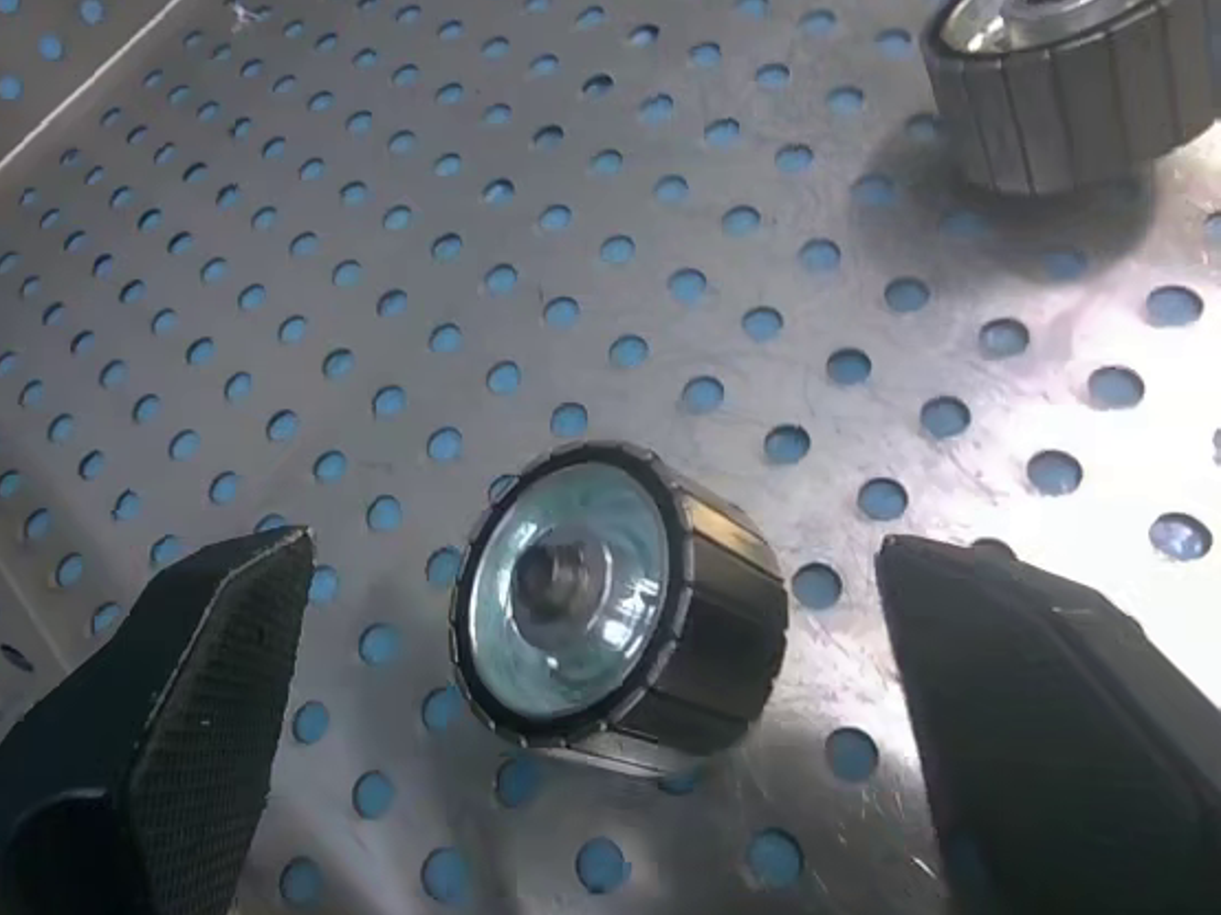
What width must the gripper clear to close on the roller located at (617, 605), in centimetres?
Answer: 4 centimetres
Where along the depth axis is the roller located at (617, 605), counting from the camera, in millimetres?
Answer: 93 millimetres
